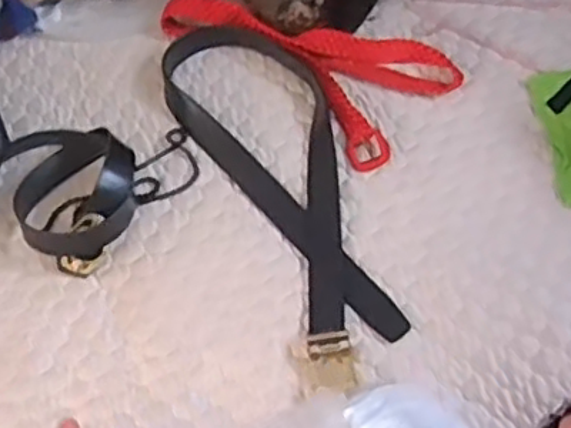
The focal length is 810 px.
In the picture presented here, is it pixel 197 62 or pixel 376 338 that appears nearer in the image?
pixel 376 338

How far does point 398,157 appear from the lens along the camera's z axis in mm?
822

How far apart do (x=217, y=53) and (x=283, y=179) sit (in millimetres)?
183

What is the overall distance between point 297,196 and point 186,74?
201 millimetres

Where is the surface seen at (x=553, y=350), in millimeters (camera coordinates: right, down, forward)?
(233, 119, 704)

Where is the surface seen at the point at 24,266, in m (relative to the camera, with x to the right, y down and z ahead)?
(-0.253, 0.051, 0.793)

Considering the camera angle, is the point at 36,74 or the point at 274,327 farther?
the point at 36,74

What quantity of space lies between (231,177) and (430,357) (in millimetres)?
268

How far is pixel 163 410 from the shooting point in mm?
718

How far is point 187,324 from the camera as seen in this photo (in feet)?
2.478

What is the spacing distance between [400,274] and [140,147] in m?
0.303

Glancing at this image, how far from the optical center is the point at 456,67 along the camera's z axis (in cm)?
86.8

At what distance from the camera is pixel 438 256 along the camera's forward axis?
2.510 feet

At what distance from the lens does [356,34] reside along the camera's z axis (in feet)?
2.967

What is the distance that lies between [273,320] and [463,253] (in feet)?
0.623

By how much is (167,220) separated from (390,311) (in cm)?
23.8

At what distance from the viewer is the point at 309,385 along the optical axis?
0.713 metres

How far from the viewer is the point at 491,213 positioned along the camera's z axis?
2.593ft

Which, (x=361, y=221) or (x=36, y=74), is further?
(x=36, y=74)

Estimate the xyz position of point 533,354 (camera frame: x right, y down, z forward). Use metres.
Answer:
(0.216, 0.123, 0.706)

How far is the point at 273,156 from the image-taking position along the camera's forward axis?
2.741 ft
